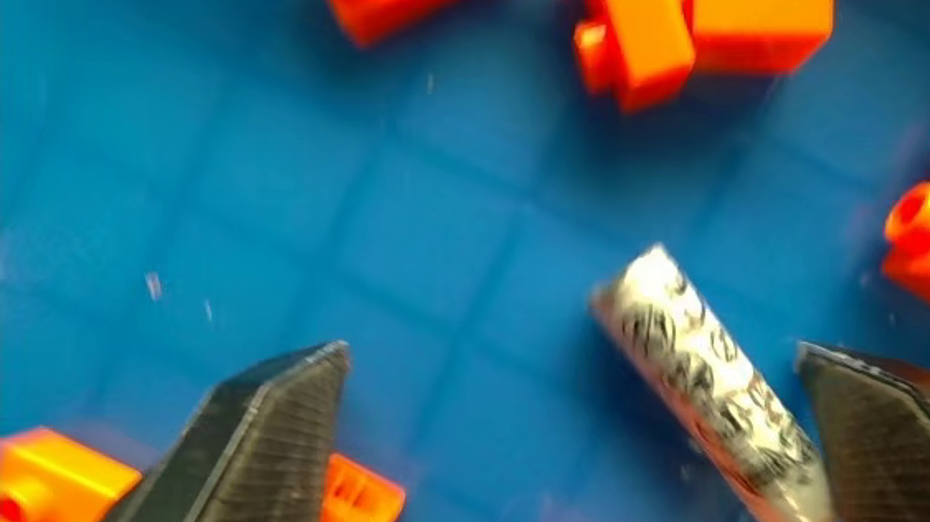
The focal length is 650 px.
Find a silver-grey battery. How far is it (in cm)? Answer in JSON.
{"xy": [711, 395], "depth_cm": 9.5}
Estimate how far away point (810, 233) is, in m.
0.11
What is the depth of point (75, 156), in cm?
11.2
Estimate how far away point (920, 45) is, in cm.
10.7
